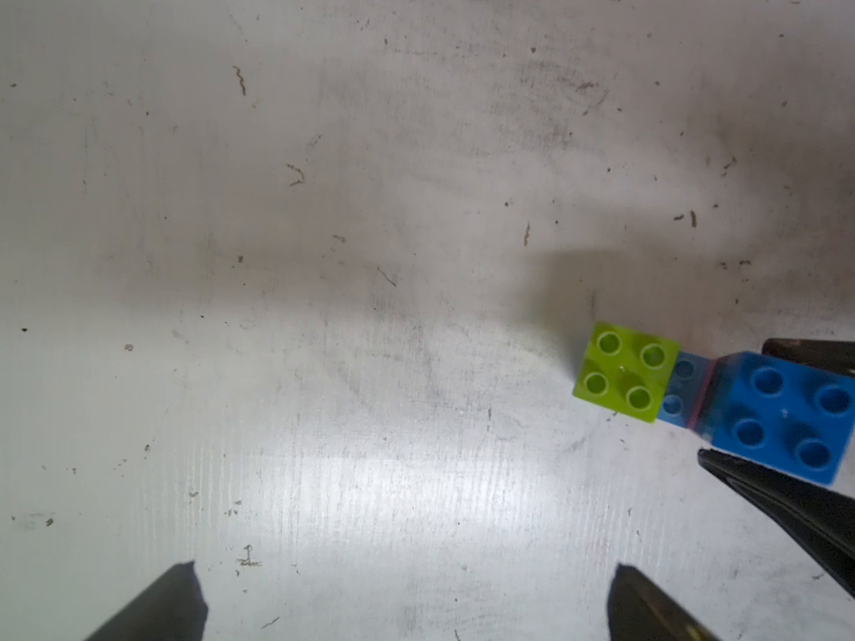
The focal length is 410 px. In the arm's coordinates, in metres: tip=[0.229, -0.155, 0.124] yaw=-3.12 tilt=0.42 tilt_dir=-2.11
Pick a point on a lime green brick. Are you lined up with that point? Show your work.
Lime green brick: at (626, 372)
Spot straight below the gripper: (352, 434)
Gap right in the image ≈ 0.115 m
Gap up in the image ≈ 0.032 m
Image right, in the arm's axes = (cos(yaw), sin(yaw)) = (cos(-3.12), sin(-3.12)) = (-1.000, -0.022)
Image up, in the arm's axes = (-sin(yaw), cos(yaw)) = (0.022, -1.000)
Move = gap right × image right + gap up × image up = 0.115 × (-1.000, -0.022) + 0.032 × (0.022, -1.000) = (-0.114, -0.035) m
Target = tip + move = (0.229, -0.155) + (-0.114, -0.035) = (0.115, -0.190) m
Distance to move = √((-0.114)² + (-0.035)²) = 0.119 m
Lined up (within 0.02 m)? 0.119 ≥ 0.02, so no
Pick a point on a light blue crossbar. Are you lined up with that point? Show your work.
Light blue crossbar: at (680, 388)
Spot straight below the gripper: (352, 434)
Gap right in the image ≈ 0.143 m
Gap up in the image ≈ 0.024 m
Image right, in the arm's axes = (cos(yaw), sin(yaw)) = (cos(-3.12), sin(-3.12)) = (-1.000, -0.022)
Image up, in the arm's axes = (-sin(yaw), cos(yaw)) = (0.022, -1.000)
Move = gap right × image right + gap up × image up = 0.143 × (-1.000, -0.022) + 0.024 × (0.022, -1.000) = (-0.142, -0.027) m
Target = tip + move = (0.229, -0.155) + (-0.142, -0.027) = (0.087, -0.182) m
Distance to move = √((-0.142)² + (-0.027)²) = 0.145 m
Lined up (within 0.02 m)? 0.145 ≥ 0.02, so no
